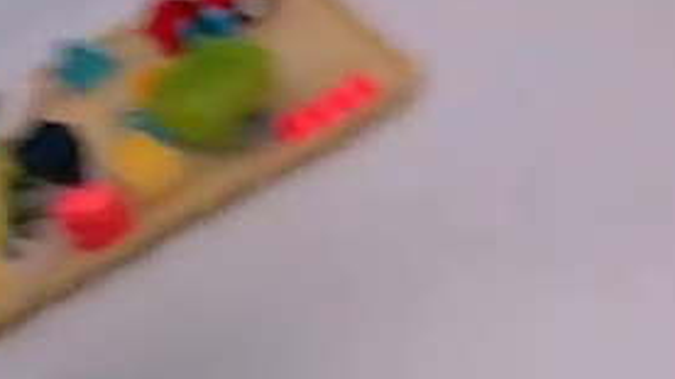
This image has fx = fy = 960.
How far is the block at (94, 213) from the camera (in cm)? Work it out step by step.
True span ≈ 3.8 cm
Opposite edges: (65, 228), (126, 198)
Apparent span = √((126 - 65)² + (228 - 198)²) = 68 px
Depth = focal length · true span / apparent span = 960 · 3.8 / 68 = 53.6 cm
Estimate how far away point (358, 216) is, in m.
0.515
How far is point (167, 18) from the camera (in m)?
0.695
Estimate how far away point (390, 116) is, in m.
0.577
